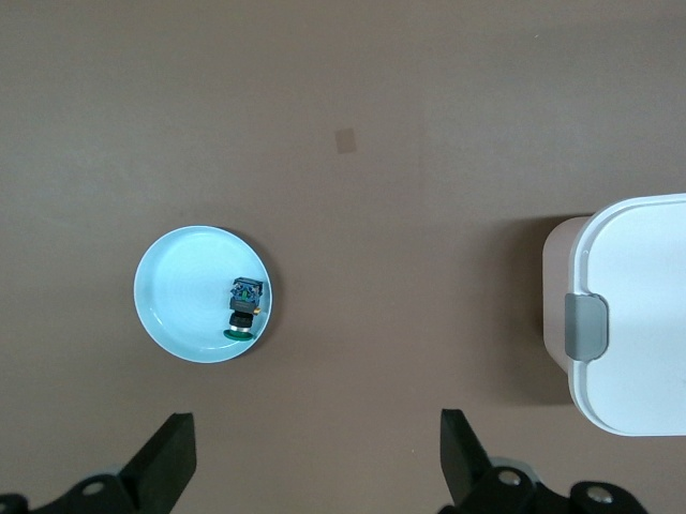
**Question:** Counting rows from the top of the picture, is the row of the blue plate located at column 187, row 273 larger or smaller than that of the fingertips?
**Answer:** The row number is smaller for the blue plate located at column 187, row 273.

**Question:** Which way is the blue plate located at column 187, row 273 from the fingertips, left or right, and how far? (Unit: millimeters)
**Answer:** My estimate is 206 millimeters to the left.

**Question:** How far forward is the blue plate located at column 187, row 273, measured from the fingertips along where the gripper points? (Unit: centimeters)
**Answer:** Approx. 39.9 centimeters.

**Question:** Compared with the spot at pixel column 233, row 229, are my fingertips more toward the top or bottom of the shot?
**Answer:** The fingertips are closer to the bottom edge than the spot at pixel column 233, row 229.

